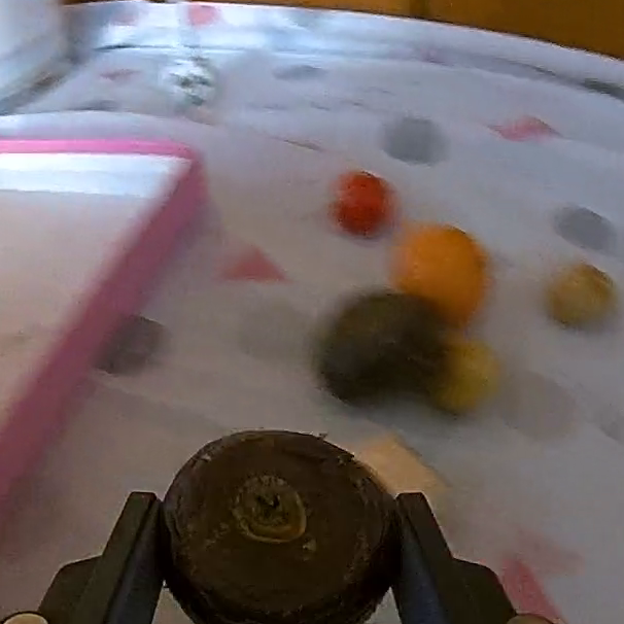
If a robot misplaced the tan fruit @ (x=581, y=293) onto the orange fruit @ (x=443, y=263)'s location, which direction in the image fixes it, right or left? Answer in JSON.
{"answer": "right"}

Does a push to the right in the image carry the tan fruit @ (x=581, y=293) away from or toward the yellowish fruit @ (x=469, y=371)? Answer in JSON.
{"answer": "away from"}

Sweeping across the picture rightward, which of the small red fruit @ (x=361, y=203) or the yellowish fruit @ (x=469, y=371) gets touched last? Answer in JSON.
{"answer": "the yellowish fruit"}

If a printer prints this photo starting from its bottom edge, which of the orange fruit @ (x=443, y=263) or the yellowish fruit @ (x=469, y=371) gets printed first? Answer in JSON.
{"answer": "the yellowish fruit"}

